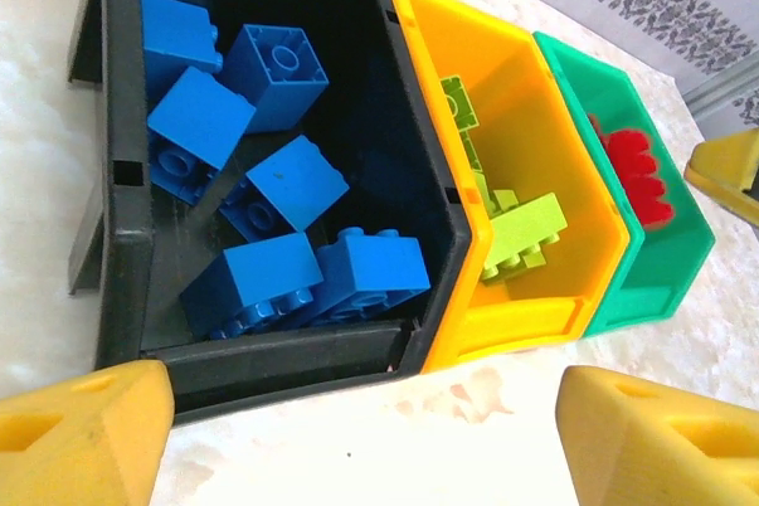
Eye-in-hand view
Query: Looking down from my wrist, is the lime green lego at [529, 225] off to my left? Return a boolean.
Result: false
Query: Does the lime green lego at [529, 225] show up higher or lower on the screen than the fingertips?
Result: higher
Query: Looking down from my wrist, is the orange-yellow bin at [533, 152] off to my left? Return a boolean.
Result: false
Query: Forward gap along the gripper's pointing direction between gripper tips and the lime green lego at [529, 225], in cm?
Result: 13.7 cm
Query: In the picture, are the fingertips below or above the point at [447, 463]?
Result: above
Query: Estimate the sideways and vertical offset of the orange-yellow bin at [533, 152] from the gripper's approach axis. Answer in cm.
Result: right: 9.8 cm, down: 2.5 cm
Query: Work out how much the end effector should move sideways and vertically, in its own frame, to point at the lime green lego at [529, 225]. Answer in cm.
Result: right: 7.8 cm, down: 3.8 cm
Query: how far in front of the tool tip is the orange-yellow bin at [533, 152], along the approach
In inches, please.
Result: 8.0 in
